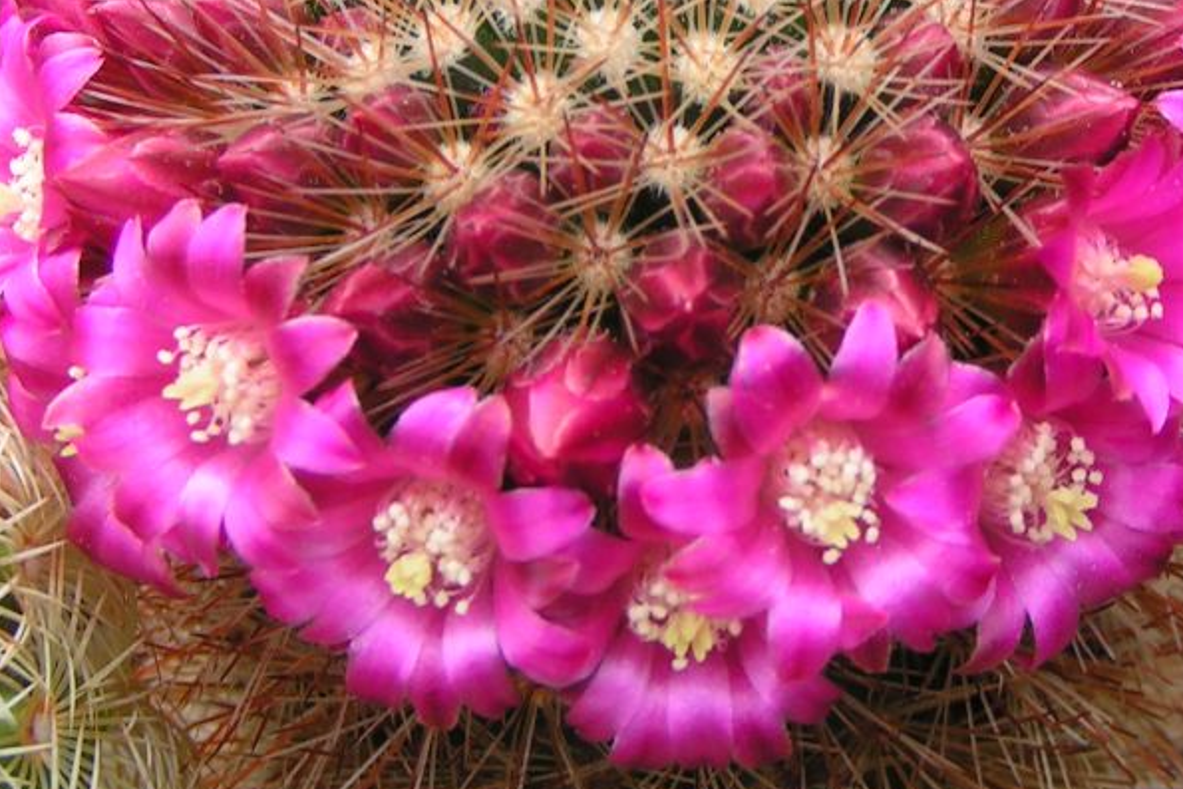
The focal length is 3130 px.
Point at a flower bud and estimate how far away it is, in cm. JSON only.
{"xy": [575, 414], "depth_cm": 14.1}
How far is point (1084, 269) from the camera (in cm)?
14.4
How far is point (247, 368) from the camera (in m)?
0.144
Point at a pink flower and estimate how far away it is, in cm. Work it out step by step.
Pixel: (838, 495)
Opposite edges: (734, 619), (947, 352)
Apparent size = sqrt((947 - 734)**2 + (619 - 352)**2) = 342 px
Real size ~ 1.5 cm
Distance from the camera = focal length * real size / apparent size = 3130 * 1.5 / 342 = 13.7 cm
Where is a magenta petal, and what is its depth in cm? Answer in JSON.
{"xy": [804, 621], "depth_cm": 14.0}
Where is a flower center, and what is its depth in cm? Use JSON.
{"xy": [432, 545], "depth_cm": 14.2}
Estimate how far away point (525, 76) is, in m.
0.147
